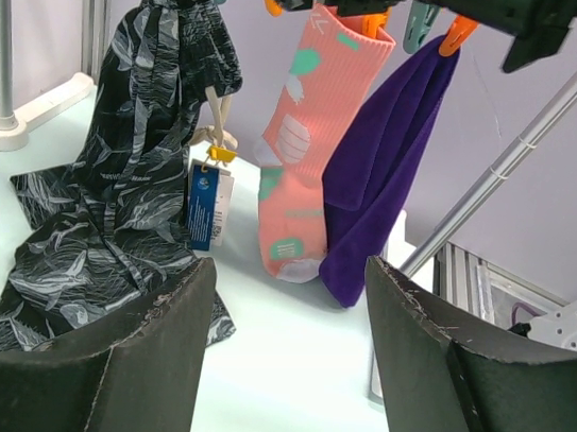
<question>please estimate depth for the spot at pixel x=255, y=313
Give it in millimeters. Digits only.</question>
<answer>536</answer>
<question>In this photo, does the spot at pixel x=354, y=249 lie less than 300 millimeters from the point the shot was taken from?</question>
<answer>no</answer>
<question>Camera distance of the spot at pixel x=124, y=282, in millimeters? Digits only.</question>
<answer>465</answer>
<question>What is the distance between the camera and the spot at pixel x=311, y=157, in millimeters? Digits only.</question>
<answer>459</answer>
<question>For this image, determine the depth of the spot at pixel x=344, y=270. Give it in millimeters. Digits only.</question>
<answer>543</answer>
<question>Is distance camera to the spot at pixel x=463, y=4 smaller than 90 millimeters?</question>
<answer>no</answer>
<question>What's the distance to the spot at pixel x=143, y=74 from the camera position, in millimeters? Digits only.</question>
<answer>381</answer>
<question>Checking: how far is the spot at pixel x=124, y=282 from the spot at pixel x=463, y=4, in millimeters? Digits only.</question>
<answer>418</answer>
